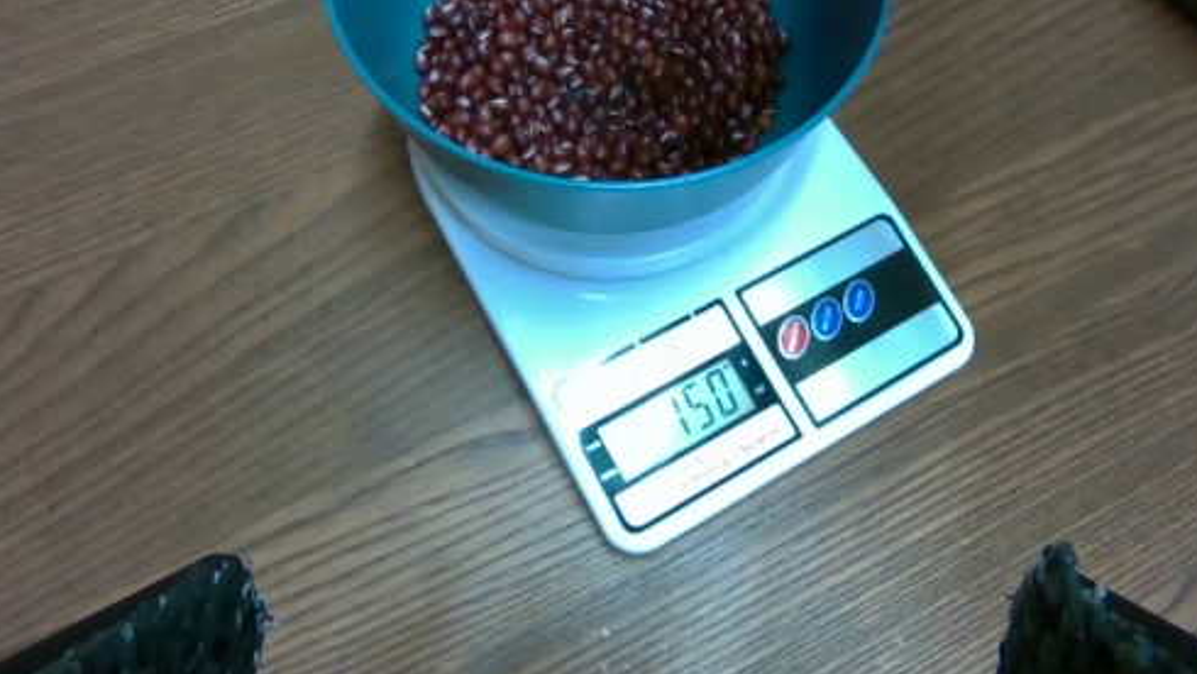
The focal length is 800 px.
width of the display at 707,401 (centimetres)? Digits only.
2.0
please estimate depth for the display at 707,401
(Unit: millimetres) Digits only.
269
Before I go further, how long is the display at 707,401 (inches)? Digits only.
2.0
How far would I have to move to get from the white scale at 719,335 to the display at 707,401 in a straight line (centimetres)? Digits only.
2.3
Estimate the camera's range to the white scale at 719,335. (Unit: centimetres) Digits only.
27.5
